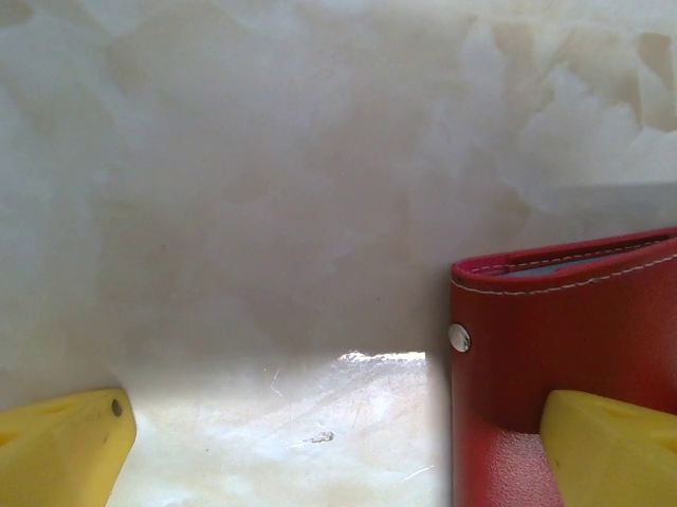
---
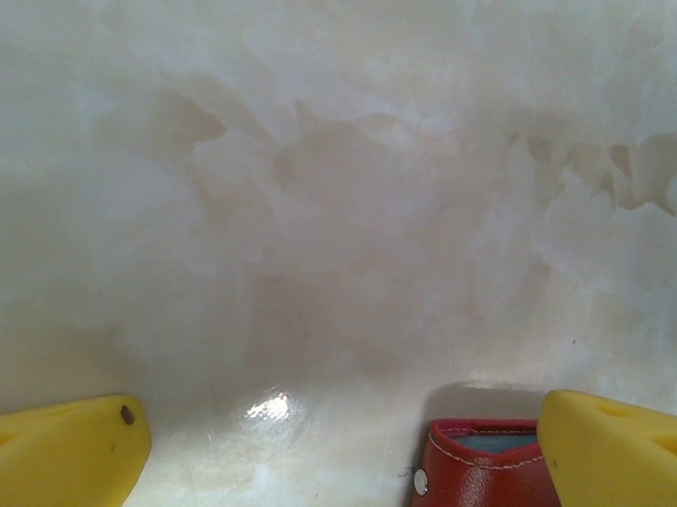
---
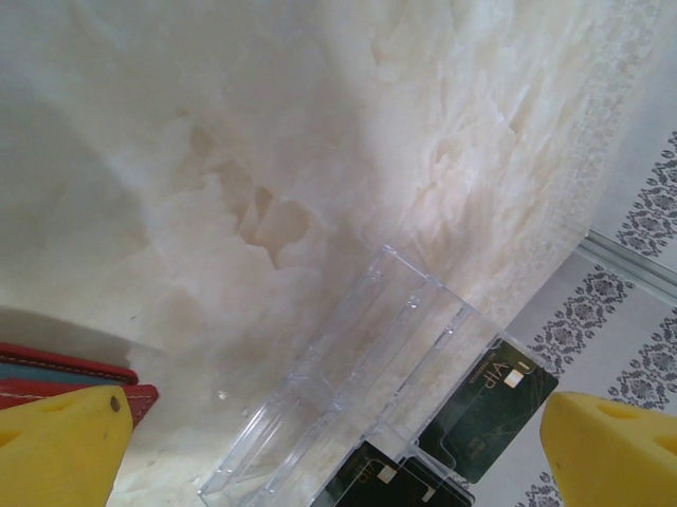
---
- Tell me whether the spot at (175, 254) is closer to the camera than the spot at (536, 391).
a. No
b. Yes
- b. Yes
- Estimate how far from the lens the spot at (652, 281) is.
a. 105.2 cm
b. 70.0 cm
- b. 70.0 cm
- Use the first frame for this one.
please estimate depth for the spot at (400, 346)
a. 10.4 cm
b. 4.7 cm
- a. 10.4 cm
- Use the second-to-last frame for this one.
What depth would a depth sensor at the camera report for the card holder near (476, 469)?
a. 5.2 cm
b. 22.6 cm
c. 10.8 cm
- c. 10.8 cm
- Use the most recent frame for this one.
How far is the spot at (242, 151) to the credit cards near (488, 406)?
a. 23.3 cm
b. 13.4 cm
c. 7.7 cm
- a. 23.3 cm
